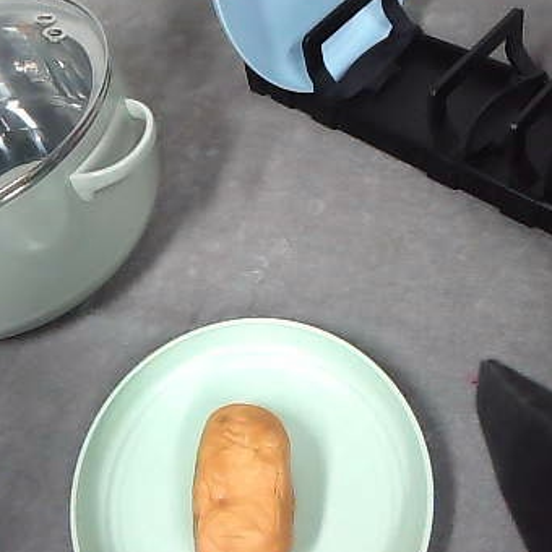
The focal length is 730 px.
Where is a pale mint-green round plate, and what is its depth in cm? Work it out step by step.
Position in the image: (361, 465)
Endpoints: (78, 461), (429, 461)
Size in the image = 429 − 78 = 351 px
Actual size ≈ 19.8 cm
Depth = focal length × actual size ÷ size in the image = 730 × 19.8 ÷ 351 = 41.2 cm
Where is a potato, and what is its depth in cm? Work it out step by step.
Position in the image: (242, 479)
Endpoints: (194, 493), (293, 493)
Size in the image = 293 − 194 = 99 px
Actual size ≈ 5.1 cm
Depth = focal length × actual size ÷ size in the image = 730 × 5.1 ÷ 99 = 37.6 cm
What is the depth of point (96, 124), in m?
0.464
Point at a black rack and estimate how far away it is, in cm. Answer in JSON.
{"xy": [479, 107], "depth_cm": 54.8}
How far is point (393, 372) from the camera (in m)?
0.453
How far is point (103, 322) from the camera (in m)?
0.522
